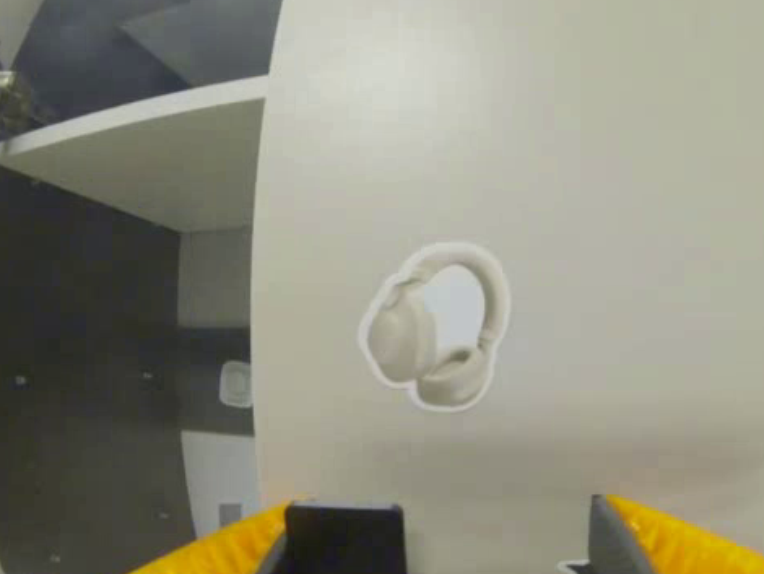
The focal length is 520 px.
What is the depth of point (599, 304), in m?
0.155
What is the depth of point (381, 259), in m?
0.161
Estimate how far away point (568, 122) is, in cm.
16.5
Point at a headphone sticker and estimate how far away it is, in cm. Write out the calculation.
Position in the image: (446, 376)
Opposite edges: (369, 304), (501, 341)
Span in pixels = √((501 - 369)² + (341 - 304)²) = 137 px
Actual span ≈ 4.2 cm
Depth = focal length · actual span / span in pixels = 520 · 4.2 / 137 = 15.9 cm
